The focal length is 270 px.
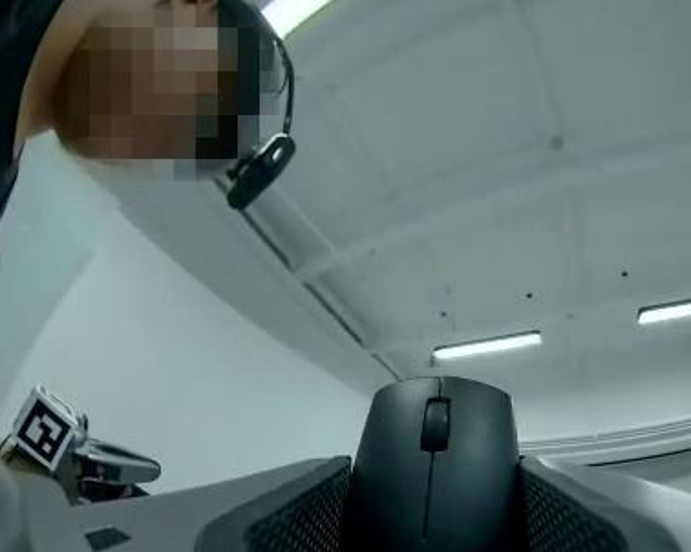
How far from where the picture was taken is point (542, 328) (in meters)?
2.80

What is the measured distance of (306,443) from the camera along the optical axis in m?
2.56

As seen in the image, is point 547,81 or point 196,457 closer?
point 547,81

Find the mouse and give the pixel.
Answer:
[428, 530]

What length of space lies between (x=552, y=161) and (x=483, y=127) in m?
0.62

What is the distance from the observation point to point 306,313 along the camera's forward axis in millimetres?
3372

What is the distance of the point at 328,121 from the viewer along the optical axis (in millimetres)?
2261

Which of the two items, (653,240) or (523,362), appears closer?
(653,240)

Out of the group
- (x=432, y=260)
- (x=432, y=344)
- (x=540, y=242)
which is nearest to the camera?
(x=540, y=242)

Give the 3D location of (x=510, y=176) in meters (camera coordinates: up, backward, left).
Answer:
(0.859, -1.933, -1.268)

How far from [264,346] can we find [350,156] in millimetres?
1914

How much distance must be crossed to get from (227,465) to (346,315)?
2336 mm

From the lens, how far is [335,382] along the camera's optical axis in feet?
10.69

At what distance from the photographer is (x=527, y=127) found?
5.483ft

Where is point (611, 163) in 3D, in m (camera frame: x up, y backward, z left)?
(0.951, -1.398, -1.857)

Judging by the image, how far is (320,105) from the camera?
219.0 cm

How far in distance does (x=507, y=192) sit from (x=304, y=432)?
291.7cm

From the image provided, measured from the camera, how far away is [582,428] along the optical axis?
220.4cm
